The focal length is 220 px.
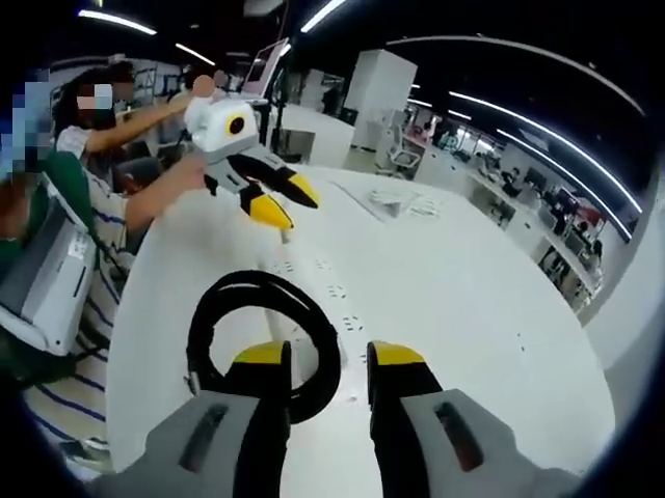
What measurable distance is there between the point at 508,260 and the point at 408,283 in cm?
47.9

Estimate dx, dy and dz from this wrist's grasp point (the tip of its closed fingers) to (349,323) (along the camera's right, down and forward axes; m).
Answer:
(0.010, 0.024, 0.097)

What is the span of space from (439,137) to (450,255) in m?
4.33

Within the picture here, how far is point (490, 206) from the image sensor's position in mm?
2414

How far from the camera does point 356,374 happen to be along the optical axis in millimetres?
189

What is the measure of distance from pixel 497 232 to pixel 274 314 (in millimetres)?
888

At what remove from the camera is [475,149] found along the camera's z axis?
3831 mm

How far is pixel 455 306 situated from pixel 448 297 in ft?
0.07

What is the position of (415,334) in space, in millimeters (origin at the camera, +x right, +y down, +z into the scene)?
(112, 113, 259)

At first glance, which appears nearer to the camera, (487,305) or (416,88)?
(487,305)

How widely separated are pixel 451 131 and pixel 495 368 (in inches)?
217.53

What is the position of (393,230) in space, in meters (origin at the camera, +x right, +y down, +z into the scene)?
(0.136, -0.039, 0.458)

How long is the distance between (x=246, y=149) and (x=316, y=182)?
0.33m

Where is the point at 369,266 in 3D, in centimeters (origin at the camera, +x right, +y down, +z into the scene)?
(6.3, 2.8, 34.9)

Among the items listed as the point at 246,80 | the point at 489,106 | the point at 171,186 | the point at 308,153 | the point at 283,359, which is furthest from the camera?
the point at 489,106

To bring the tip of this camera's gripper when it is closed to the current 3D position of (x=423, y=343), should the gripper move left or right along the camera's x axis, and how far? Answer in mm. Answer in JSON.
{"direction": "right", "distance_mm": 110}

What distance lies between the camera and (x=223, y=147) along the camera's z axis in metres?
0.22

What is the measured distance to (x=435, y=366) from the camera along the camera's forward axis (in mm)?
223

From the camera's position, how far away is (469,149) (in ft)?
12.94

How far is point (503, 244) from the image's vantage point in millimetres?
630

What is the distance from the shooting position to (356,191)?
0.59 metres

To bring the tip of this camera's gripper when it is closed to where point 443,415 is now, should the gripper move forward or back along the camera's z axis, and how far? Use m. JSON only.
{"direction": "back", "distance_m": 0.078}

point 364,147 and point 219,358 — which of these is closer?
point 219,358

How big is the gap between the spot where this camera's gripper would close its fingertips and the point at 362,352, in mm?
90

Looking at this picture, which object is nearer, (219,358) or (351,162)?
(219,358)

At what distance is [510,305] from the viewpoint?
0.35 meters

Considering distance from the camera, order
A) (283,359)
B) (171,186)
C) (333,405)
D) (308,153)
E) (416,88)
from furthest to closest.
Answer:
(416,88)
(308,153)
(171,186)
(333,405)
(283,359)
